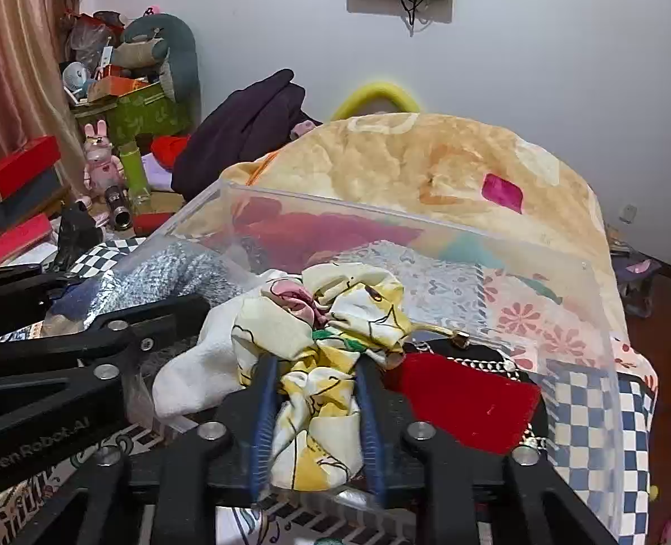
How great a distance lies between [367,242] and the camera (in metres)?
0.224

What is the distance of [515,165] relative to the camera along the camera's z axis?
1.991 ft

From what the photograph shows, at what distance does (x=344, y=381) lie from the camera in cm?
10.5

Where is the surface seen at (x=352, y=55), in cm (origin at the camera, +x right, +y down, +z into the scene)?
(8.6, -90.2, 124.7)

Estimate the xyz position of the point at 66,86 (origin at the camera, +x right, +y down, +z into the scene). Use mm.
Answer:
(-1345, -970, 1176)

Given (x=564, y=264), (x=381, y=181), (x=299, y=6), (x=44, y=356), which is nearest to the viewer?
(x=44, y=356)

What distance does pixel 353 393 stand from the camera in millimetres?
104

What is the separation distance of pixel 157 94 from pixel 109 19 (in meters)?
0.616

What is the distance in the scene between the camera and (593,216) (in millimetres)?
571

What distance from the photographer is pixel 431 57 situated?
1.158 m

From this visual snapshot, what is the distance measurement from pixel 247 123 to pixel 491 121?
1032mm

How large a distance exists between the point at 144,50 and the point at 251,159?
118.0cm

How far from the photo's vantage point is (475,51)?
108.4cm

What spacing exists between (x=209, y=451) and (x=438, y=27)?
1479 millimetres

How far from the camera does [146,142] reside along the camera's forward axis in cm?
102.5

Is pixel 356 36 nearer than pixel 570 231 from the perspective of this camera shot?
No

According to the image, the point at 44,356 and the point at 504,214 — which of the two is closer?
the point at 44,356

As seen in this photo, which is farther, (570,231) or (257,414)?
(570,231)

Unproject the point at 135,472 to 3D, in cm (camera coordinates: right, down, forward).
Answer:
(-4.5, 4.6, 5.9)

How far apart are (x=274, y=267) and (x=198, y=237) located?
0.067m

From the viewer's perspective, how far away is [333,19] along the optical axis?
3.784 ft

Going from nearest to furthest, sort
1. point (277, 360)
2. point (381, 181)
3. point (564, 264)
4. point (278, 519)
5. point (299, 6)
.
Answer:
point (277, 360) < point (278, 519) < point (564, 264) < point (381, 181) < point (299, 6)

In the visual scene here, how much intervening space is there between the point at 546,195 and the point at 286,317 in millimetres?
657
